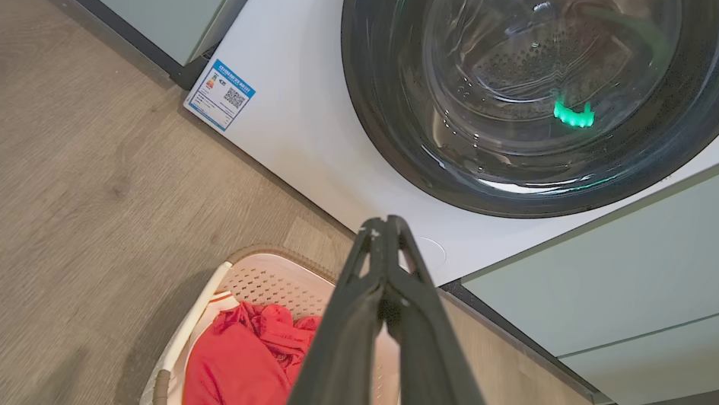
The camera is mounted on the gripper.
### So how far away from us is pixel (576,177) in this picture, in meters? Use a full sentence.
The z-distance from the camera to pixel (576,177) is 0.509 meters.

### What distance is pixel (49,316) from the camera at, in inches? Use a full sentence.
Seen from the camera, pixel (49,316) lies at a depth of 16.6 inches.

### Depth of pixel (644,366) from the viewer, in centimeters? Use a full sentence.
The distance from the camera to pixel (644,366) is 92.6 centimeters.

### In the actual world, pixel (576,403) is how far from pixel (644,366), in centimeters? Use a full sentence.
The distance separating pixel (576,403) and pixel (644,366) is roughly 25.4 centimeters.

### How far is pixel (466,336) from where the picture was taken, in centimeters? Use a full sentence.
Along the camera's viewing axis, pixel (466,336) is 88.5 centimeters out.

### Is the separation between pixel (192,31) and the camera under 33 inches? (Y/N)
Y

